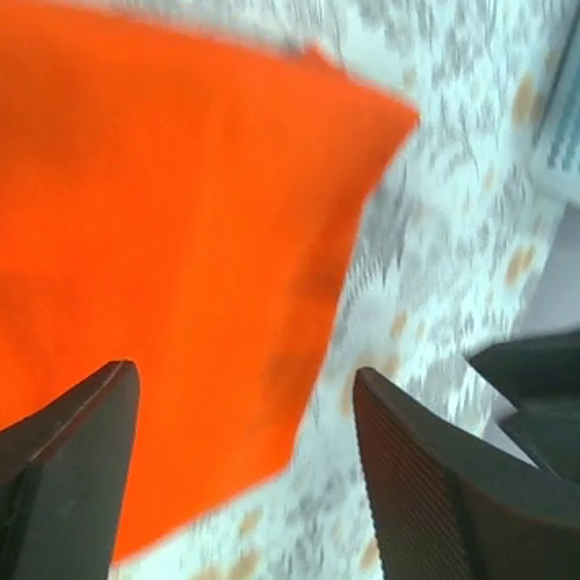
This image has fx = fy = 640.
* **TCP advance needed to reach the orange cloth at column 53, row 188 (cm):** 5.4
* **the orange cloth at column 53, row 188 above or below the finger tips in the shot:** above
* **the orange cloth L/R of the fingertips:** left
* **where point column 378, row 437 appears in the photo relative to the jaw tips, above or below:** below
